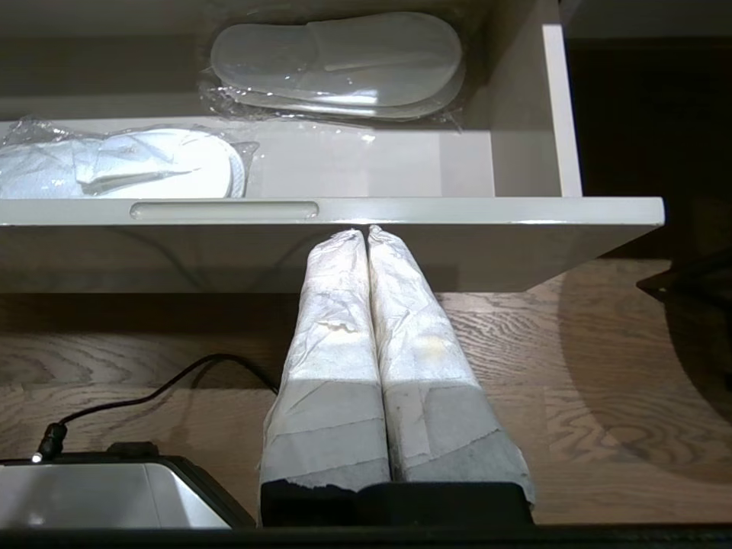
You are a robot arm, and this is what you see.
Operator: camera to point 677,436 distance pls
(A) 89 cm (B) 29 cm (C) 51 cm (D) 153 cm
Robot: A
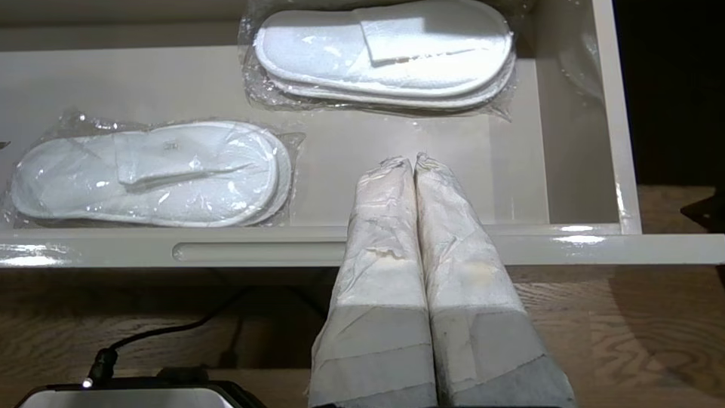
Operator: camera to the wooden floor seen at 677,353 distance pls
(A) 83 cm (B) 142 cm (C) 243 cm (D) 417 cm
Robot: A
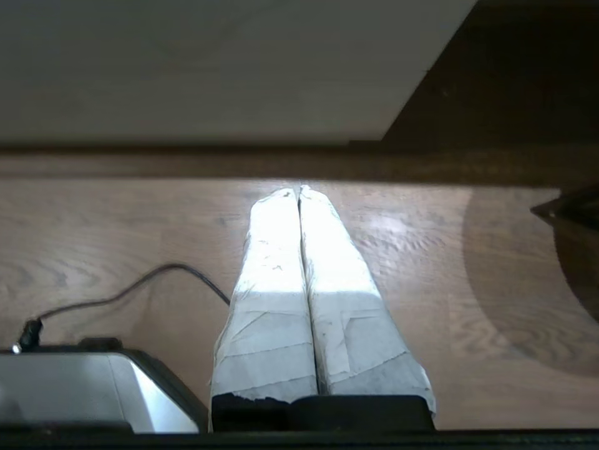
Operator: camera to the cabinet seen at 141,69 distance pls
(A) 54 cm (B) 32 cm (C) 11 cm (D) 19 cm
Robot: A
